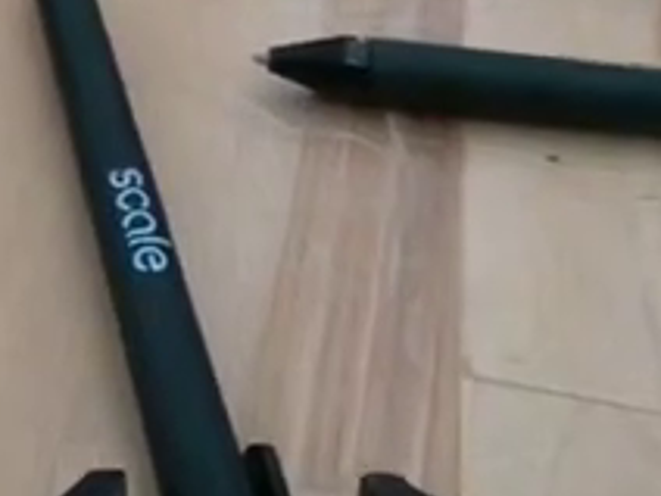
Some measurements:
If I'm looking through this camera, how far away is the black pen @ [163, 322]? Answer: Around 12.4 cm.
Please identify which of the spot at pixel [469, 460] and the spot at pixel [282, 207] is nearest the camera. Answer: The spot at pixel [469, 460].
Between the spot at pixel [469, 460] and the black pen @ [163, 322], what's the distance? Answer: Around 4.2 cm.
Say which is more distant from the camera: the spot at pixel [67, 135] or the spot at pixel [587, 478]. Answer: The spot at pixel [67, 135].
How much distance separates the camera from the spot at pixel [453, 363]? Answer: Around 13.9 cm.
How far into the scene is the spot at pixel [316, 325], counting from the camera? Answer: Around 13.9 cm.
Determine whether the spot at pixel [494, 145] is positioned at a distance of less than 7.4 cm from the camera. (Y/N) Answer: N.
